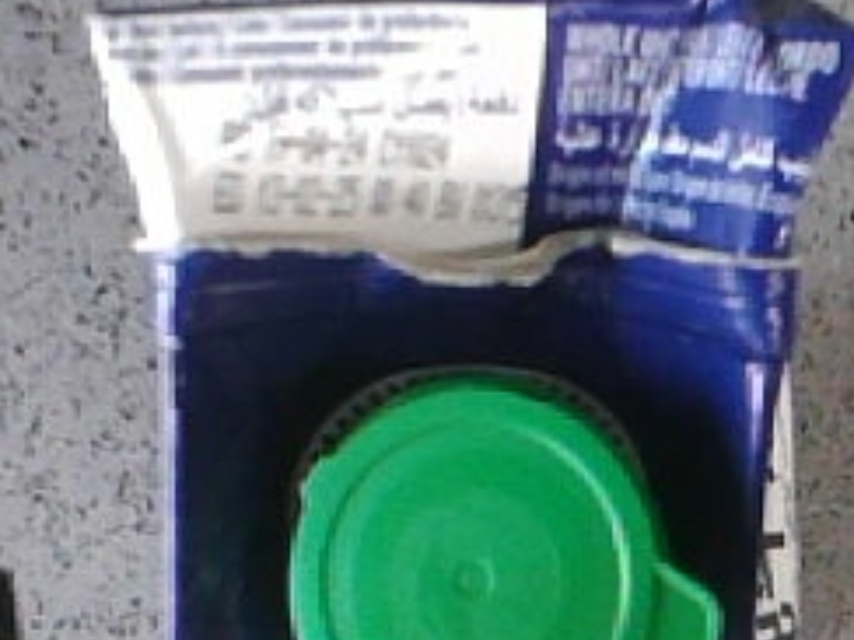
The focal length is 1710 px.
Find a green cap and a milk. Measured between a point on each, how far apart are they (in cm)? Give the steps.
Green cap: at (477, 582), depth ~ 14.1 cm
Milk: at (491, 204), depth ~ 15.0 cm
Gap across the image ~ 3.1 cm
Depth gap = 15.0 - 14.1 = 0.9 cm
Straight-line distance = sqrt(gap across the image**2 + depth gap**2) = sqrt(3.1**2 + 0.9**2) = 3.2 cm
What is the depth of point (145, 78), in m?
0.143
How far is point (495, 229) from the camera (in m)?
0.151
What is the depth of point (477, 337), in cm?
15.2
